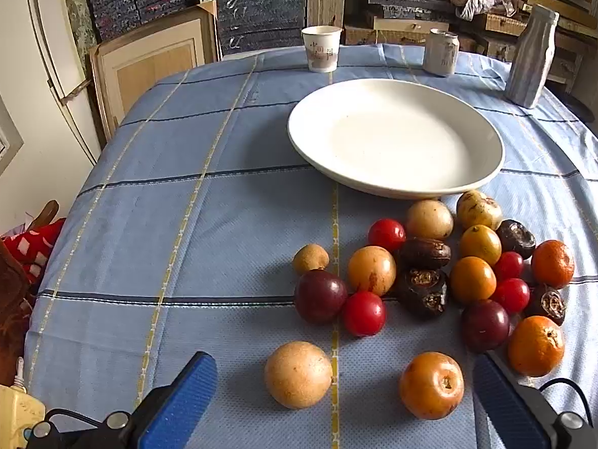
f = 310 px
I want the one farther from the camera, the white ceramic plate @ (389, 138) or the pale tan round fruit @ (299, 369). Return JSON.
Answer: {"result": "white ceramic plate"}
teleop here, will the pale tan round fruit @ (299, 369) fit between the pads at 30 millimetres open? Return JSON.
Answer: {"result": false}
How far should the jaws open to grab the red tomato @ (364, 312) (millimeters)? Return JSON.
Answer: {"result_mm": 30}
